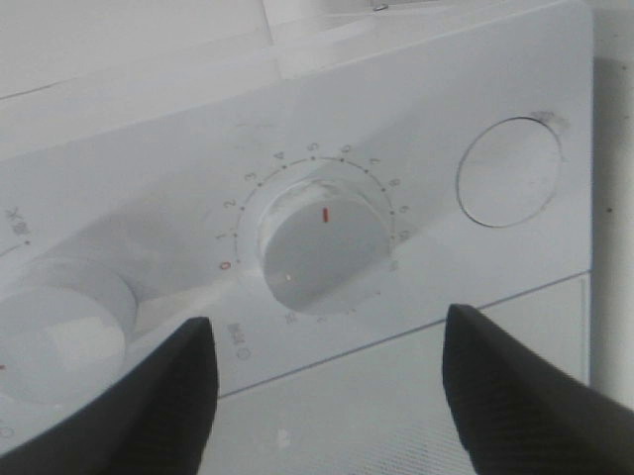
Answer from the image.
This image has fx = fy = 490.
- Give me the depth of the round button seen at (507, 171). I need it in inches.
- Its depth is about 6.0 in.
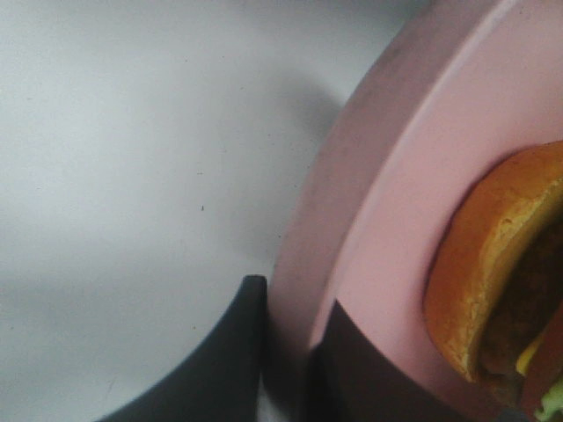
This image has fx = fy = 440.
- Give me the depth of the burger seen at (492, 272). I need it in inches.
- Its depth is about 5.5 in.
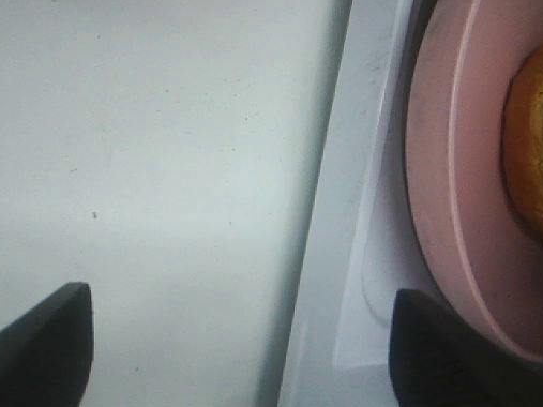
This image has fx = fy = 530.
- Give me the depth of the spot at pixel (17, 44). I need it in inches.
- Its depth is about 6.6 in.
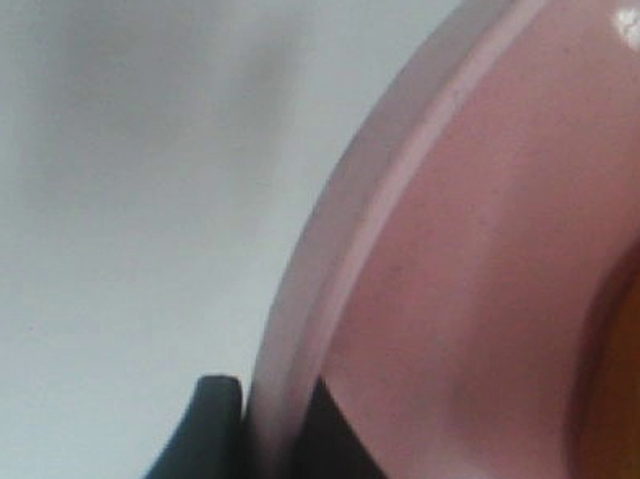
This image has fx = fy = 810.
- Give me the depth of the spot at pixel (444, 350). I need it in inches.
- Its depth is about 5.3 in.
